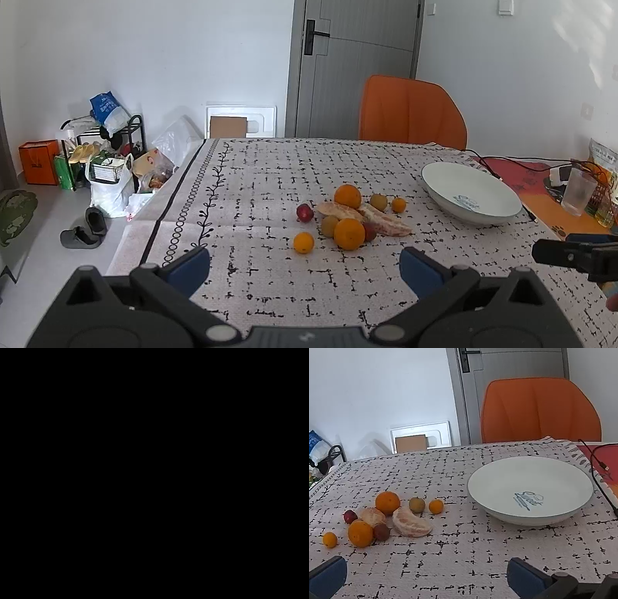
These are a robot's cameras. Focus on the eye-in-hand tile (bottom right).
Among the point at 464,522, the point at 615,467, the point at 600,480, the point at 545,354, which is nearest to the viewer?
the point at 464,522

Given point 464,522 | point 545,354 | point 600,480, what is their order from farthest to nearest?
point 545,354 > point 600,480 > point 464,522

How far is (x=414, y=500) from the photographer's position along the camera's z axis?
415 mm

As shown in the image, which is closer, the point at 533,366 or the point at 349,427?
the point at 533,366

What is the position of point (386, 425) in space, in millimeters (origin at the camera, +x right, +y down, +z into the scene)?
(-608, -395, 1926)

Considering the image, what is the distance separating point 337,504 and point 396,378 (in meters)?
1.545

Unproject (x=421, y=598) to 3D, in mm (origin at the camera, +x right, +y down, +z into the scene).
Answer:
(-44, 139, 253)

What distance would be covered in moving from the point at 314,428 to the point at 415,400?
3.173 feet

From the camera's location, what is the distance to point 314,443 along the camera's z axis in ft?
6.040

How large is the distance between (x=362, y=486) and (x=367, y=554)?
0.241 meters

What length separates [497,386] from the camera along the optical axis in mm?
902

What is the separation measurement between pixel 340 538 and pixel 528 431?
76.4 cm

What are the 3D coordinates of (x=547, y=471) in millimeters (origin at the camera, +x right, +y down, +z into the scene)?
(160, -6, 458)

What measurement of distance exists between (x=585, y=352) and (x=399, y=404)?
140.5 centimetres

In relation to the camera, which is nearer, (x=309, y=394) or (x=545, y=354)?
(x=545, y=354)

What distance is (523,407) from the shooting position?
91.5 cm

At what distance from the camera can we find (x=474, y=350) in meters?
1.674

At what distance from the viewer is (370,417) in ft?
6.243

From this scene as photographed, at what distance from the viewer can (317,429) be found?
1.937 meters

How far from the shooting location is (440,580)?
27.8cm

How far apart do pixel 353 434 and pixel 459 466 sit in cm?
168.7

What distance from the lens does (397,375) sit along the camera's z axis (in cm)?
176.2

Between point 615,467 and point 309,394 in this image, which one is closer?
point 615,467
